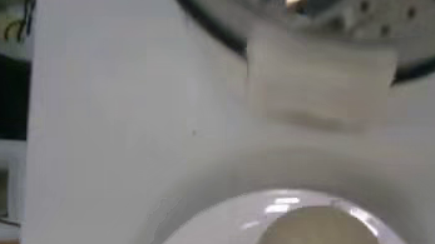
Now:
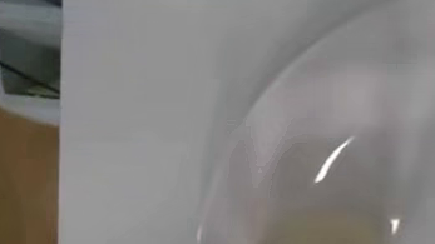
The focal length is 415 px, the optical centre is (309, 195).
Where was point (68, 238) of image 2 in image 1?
out of view
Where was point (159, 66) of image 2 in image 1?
[89, 237]
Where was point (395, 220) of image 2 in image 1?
out of view
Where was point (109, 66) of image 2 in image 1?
[55, 238]
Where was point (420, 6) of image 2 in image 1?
[242, 203]
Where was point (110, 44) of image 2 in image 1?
[56, 224]
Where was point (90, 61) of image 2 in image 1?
[42, 235]
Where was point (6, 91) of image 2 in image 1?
out of view
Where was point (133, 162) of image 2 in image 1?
out of view
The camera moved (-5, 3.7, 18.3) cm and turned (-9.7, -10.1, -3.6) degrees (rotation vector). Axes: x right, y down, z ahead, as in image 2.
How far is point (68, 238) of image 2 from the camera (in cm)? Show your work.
Same point in image 1: out of view, so can't triangulate
Estimated depth ≈ 26.3 cm
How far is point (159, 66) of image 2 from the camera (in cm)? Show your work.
Same point in image 1: (89, 237)
Lens distortion: small
Without the rotation = (89, 237) rotated by (9.7, 10.1, 3.6) degrees = (176, 155)
Shift in y = 155 - 66 = 89 px
Pixels from centre = 155 - 195 = -40 px
Depth = (focal length × move down - pixels from centre × move ahead) / shift = (415 × 3.7 - (-40) × 18.3) / 89 = (1535.5 - (-732)) / 89 = 2267.5 / 89 = 25.5 cm
